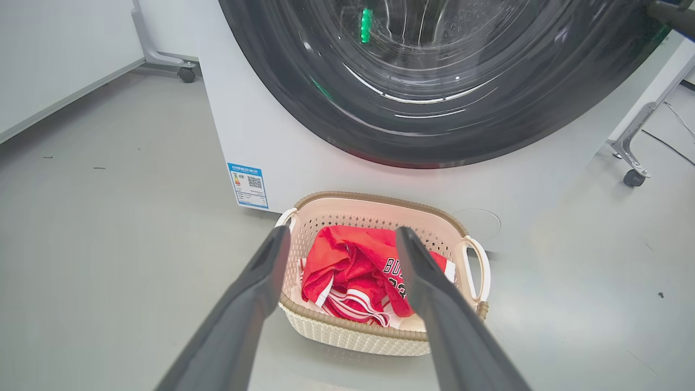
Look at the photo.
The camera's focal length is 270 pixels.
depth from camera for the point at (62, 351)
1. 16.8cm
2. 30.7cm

2

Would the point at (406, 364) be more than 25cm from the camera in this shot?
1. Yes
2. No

1

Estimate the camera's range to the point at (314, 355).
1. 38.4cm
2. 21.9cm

1

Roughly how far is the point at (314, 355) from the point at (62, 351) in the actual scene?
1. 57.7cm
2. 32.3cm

2

